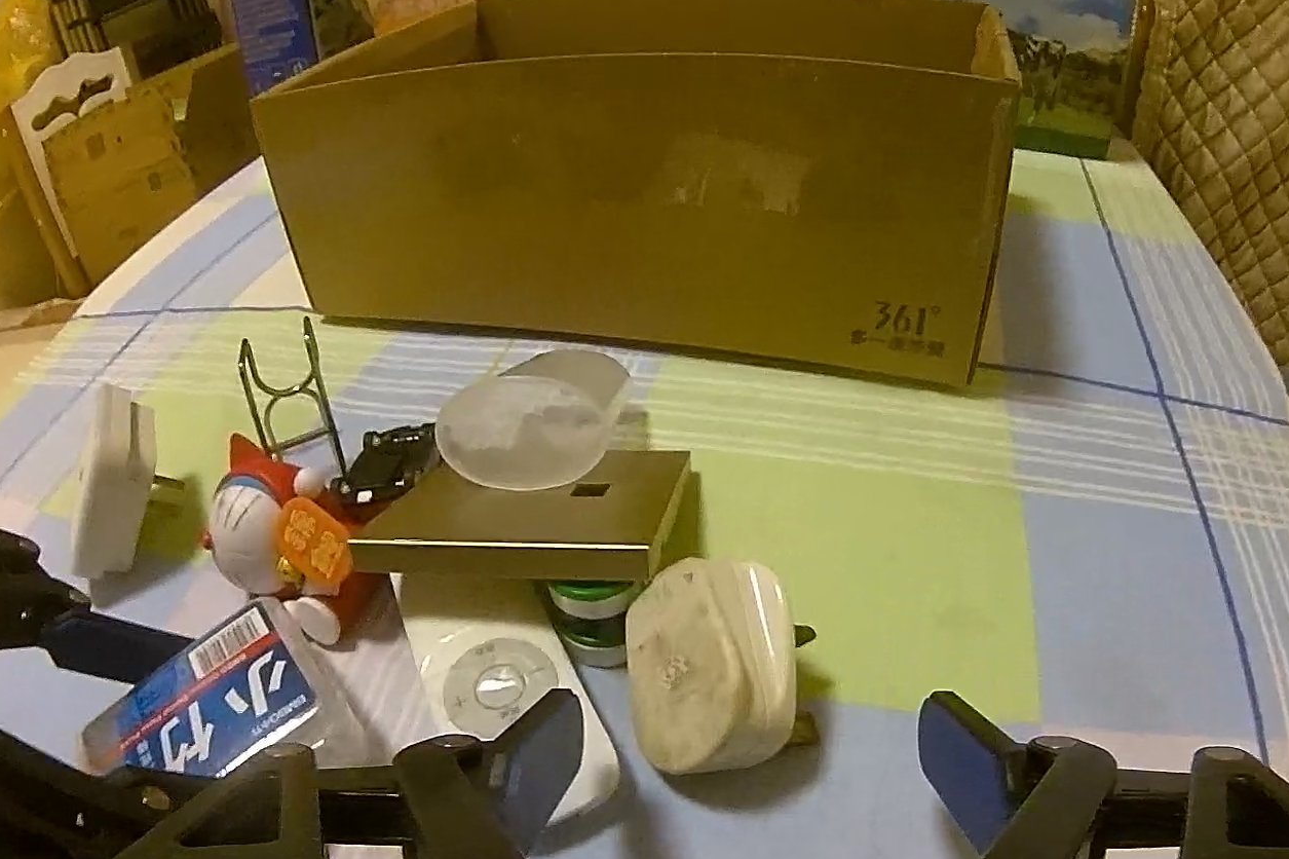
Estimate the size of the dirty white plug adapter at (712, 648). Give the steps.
Actual size: about 5.0 cm
Endpoints: (708, 559), (718, 771)
Size in pixels = sqrt((718 - 708)^2 + (771 - 559)^2) = 212 px
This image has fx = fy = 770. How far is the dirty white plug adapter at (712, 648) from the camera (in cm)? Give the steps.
Depth = focal length * actual size / size in pixels = 770 * 5.0 / 212 = 18.2 cm
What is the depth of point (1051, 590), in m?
0.231
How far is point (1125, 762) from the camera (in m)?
0.187
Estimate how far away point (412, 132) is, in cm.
26.1
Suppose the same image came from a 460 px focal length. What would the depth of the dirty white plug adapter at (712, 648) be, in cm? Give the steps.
Depth = focal length * actual size / size in pixels = 460 * 5.0 / 212 = 10.8 cm
